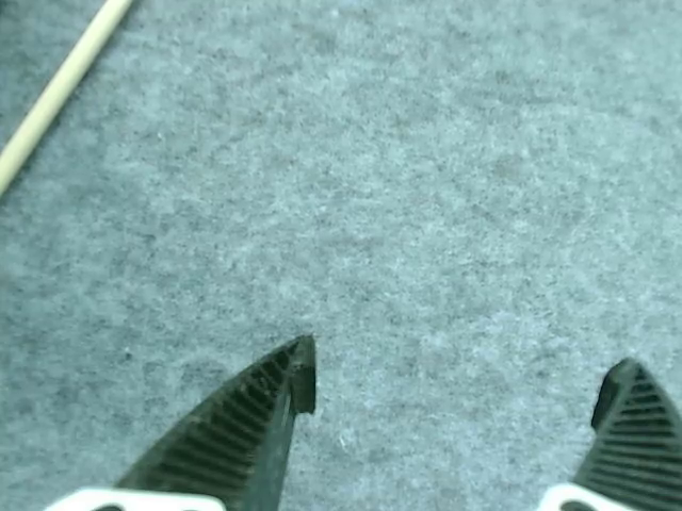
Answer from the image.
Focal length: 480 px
please estimate depth for the surface at (407, 172) 16.1 cm
For this image, determine the depth of the surface at (131, 194). 15.1 cm
Checking: how far is the surface at (407, 172) from the surface at (124, 55)? 10.1 cm
